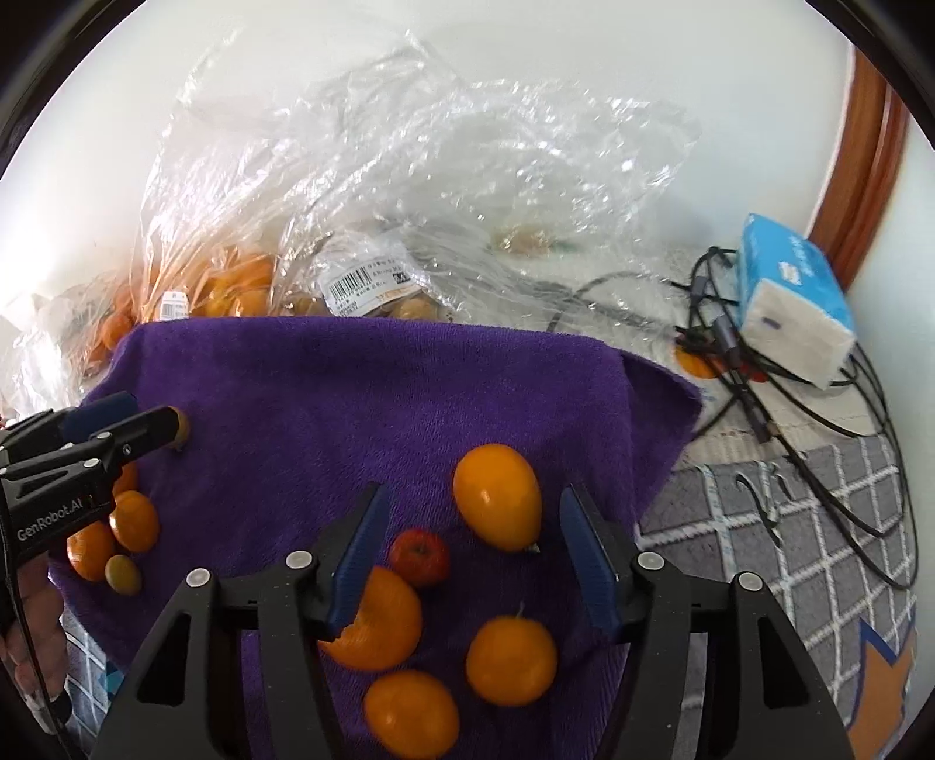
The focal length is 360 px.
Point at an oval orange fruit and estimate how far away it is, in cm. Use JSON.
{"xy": [498, 497], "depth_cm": 12.1}
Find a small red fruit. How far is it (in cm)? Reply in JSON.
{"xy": [420, 560], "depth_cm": 11.7}
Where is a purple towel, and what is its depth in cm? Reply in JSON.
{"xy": [300, 410], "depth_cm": 17.4}
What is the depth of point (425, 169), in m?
0.184
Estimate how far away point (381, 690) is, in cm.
8.5
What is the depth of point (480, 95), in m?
0.146
